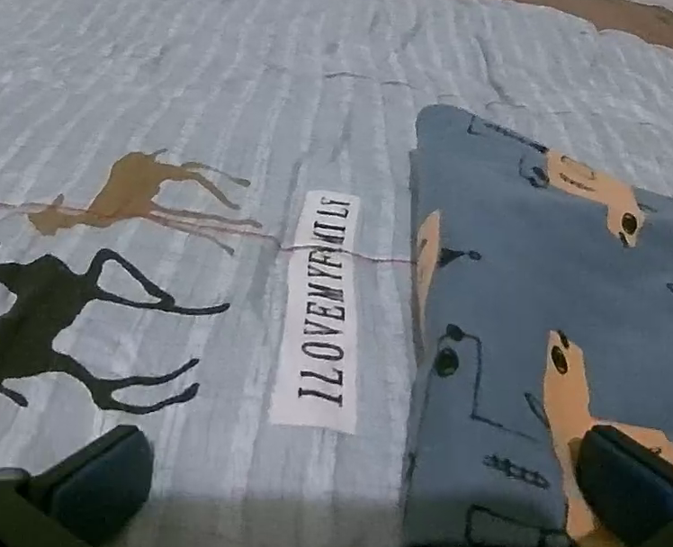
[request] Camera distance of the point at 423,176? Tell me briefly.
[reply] About 0.235m from the camera.
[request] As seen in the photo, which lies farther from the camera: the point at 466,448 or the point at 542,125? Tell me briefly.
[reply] The point at 542,125, by depth.
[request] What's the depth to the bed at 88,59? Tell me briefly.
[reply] It's about 0.388m away.
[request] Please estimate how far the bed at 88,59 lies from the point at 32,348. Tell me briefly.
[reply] approx 0.280m
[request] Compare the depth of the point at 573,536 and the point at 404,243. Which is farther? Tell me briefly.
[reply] I think the point at 404,243.
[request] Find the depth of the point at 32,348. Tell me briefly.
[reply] Approximately 0.167m.
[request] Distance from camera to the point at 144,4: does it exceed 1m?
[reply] No
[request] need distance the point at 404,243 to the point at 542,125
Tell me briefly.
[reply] About 0.197m.
